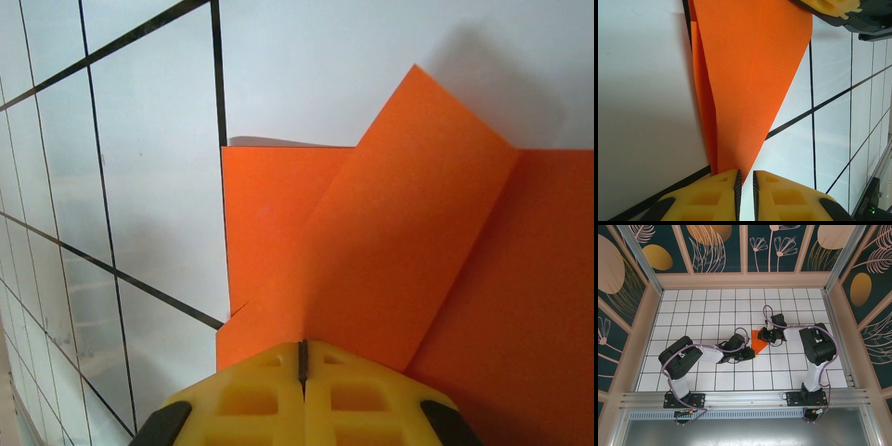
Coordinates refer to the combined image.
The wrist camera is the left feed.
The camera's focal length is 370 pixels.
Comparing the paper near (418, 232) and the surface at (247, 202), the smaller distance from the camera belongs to the paper near (418, 232).
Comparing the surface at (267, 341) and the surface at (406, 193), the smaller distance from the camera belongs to the surface at (406, 193).
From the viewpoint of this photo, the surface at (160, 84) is 124 mm away.
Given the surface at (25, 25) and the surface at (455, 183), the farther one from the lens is the surface at (25, 25).
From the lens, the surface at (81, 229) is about 211 mm away.
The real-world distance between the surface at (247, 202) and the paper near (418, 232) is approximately 50 mm.
